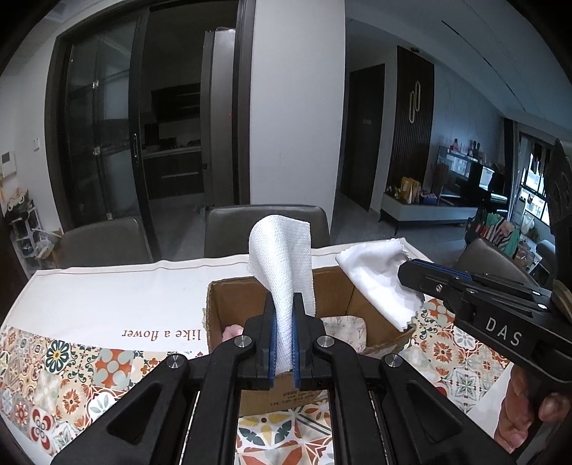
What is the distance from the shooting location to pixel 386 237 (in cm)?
225.0

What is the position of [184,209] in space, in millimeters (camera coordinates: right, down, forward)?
(-1306, -446, 2664)

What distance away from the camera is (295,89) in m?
1.064

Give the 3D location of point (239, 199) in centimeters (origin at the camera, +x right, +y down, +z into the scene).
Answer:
(-28.1, -27.9, 137.2)

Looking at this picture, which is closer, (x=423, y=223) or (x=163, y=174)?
(x=423, y=223)

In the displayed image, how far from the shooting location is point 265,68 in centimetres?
96.2

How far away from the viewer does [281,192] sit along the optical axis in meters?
1.392

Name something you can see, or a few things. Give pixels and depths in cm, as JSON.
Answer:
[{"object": "white waffle-textured cloth", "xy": [282, 264], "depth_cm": 10.8}, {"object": "worktop", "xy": [107, 296], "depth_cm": 41.2}, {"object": "open cardboard box", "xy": [221, 307], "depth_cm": 30.0}]

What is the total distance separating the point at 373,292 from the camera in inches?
6.05

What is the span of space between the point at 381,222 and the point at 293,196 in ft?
5.476

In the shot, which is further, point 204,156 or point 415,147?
point 415,147

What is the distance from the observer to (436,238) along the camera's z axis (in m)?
2.289

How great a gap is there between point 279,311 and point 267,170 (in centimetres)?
129.1

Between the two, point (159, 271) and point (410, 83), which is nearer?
point (159, 271)

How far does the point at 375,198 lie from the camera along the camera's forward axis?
265.5 centimetres

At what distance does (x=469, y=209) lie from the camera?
2373mm

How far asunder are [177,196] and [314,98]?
8.601 feet

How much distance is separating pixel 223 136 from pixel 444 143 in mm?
2877
